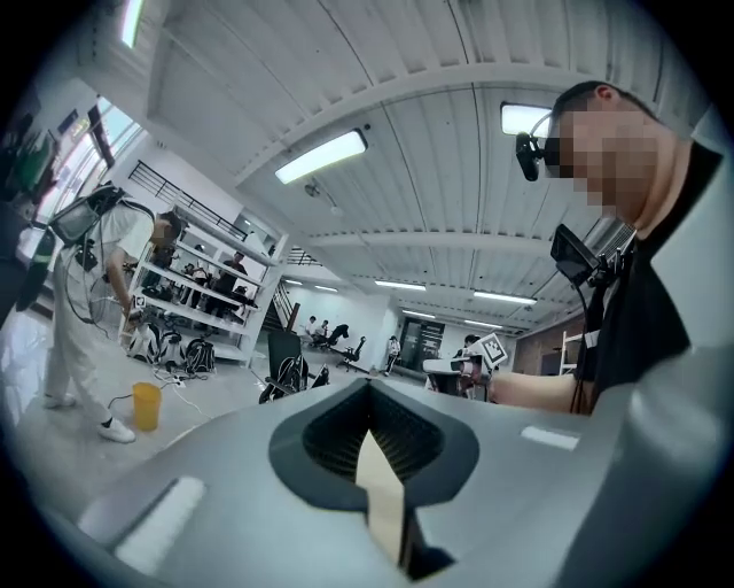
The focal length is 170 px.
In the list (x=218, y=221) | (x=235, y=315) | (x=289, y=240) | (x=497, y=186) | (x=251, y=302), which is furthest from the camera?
(x=218, y=221)

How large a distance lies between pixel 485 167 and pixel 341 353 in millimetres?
5535

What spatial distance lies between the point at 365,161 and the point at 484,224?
5.464ft

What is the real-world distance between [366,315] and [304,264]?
2975mm

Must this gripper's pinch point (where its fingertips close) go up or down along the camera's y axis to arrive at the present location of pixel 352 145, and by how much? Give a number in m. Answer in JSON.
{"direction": "up", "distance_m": 1.242}

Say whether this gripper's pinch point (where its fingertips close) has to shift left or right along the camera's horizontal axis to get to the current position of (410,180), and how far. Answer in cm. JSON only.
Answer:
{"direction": "right", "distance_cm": 49.4}

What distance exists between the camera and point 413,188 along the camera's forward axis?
182.2 cm

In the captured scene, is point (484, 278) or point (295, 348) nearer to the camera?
point (295, 348)

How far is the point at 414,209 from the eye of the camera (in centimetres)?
213.4

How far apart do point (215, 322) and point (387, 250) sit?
327.9cm

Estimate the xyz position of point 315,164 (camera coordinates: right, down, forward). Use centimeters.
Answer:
(-47.4, -123.3, 141.2)

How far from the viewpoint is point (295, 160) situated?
141.0 cm

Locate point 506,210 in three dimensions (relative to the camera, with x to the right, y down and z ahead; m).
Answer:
(1.624, -0.951, 1.565)

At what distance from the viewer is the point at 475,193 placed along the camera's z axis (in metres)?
1.552

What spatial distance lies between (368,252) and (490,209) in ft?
8.111

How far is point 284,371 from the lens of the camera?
122.8 centimetres

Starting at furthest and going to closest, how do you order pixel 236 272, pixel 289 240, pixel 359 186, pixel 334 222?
pixel 289 240 → pixel 334 222 → pixel 236 272 → pixel 359 186

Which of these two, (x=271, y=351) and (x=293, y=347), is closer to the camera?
(x=271, y=351)

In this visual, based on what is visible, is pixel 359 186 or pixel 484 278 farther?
pixel 484 278

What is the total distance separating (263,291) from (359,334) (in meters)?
3.317

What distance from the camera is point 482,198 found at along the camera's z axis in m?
1.562

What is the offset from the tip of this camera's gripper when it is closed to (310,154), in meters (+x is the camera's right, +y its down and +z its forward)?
(-0.517, -1.336, 1.204)

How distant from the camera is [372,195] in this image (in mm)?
2136

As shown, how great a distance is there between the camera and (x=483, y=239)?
2.049 metres

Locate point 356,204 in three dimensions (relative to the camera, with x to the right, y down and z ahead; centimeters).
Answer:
(-13.7, -130.3, 240.1)

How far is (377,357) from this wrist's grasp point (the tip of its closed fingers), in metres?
5.455

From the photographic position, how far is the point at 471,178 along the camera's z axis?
1.409 m
